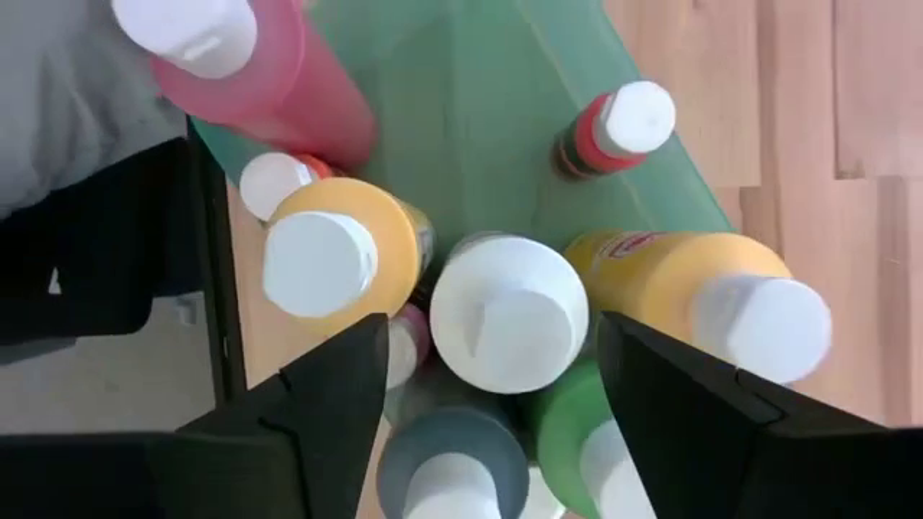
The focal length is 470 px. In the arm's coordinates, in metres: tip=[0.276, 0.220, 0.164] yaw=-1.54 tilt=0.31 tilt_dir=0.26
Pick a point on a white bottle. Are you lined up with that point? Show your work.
White bottle: at (511, 307)
Where the gripper would land: (503, 325)
Offset right in the picture ≈ 0.001 m
Offset up in the picture ≈ 0.004 m
Picture right, in the arm's axes = (cos(yaw), sin(yaw)) = (cos(-1.54), sin(-1.54)) = (0.031, -1.000)
Picture up, in the arm's axes = (-sin(yaw), cos(yaw)) = (1.000, 0.031)
Move = offset right · picture right + offset up · picture up = 0.001 · (0.031, -1.000) + 0.004 · (1.000, 0.031) = (0.004, -0.001) m
Goal = tip + move = (0.276, 0.220) + (0.004, -0.001) = (0.280, 0.219) m
Length of the move = √(0.004² + (-0.001)²) = 0.004 m
Lined up (within 0.02 m)? 0.004 < 0.02, so yes
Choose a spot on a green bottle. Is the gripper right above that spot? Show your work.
Green bottle: at (581, 449)
Where the gripper would land: (503, 325)
Offset right in the picture ≈ 0.025 m
Offset up in the picture ≈ -0.043 m
Picture right, in the arm's axes = (cos(yaw), sin(yaw)) = (cos(-1.54), sin(-1.54)) = (0.031, -1.000)
Picture up, in the arm's axes = (-sin(yaw), cos(yaw)) = (1.000, 0.031)
Move = offset right · picture right + offset up · picture up = 0.025 · (0.031, -1.000) + (-0.043) · (1.000, 0.031) = (-0.042, -0.026) m
Goal = tip + move = (0.276, 0.220) + (-0.042, -0.026) = (0.234, 0.194) m
Length of the move = √((-0.042)² + (-0.026)²) = 0.049 m
Lined up (within 0.02 m)? 0.049 ≥ 0.02, so no
